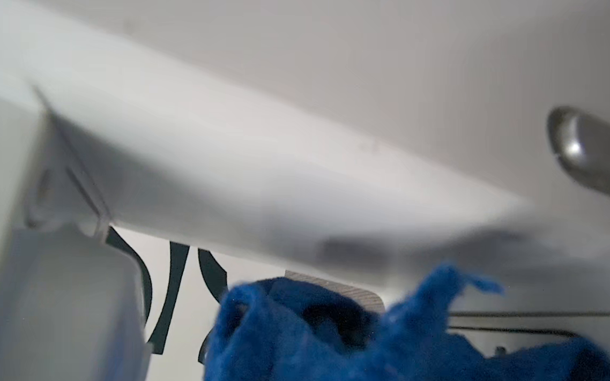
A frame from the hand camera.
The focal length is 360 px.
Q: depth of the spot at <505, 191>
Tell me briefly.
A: Depth: 6.9 centimetres.
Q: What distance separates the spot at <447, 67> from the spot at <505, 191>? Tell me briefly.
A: ~2.6 centimetres
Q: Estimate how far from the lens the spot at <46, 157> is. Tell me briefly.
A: About 6.7 centimetres.
